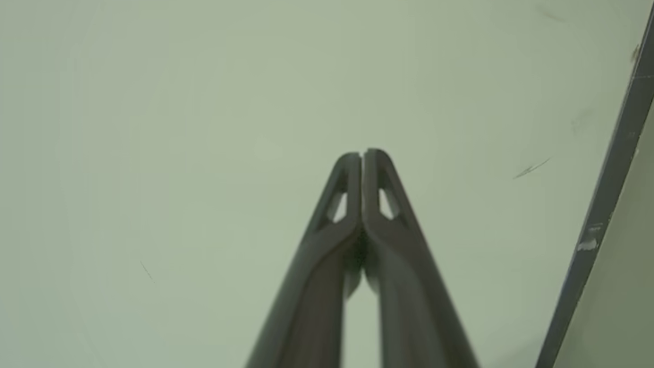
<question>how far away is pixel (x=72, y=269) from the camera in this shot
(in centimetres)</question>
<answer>69.4 centimetres.</answer>
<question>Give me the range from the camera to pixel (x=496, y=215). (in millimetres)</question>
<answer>747 millimetres.</answer>
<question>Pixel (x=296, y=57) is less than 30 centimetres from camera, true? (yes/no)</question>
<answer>No.</answer>
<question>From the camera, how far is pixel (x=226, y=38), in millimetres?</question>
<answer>499 millimetres.</answer>
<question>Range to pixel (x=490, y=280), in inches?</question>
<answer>31.8 inches.</answer>
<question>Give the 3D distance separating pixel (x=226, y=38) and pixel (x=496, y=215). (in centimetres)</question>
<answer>52.3 centimetres.</answer>
